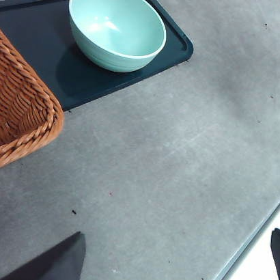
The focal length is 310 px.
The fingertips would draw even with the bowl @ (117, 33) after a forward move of 0.37 metres.
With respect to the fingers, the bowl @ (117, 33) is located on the left.
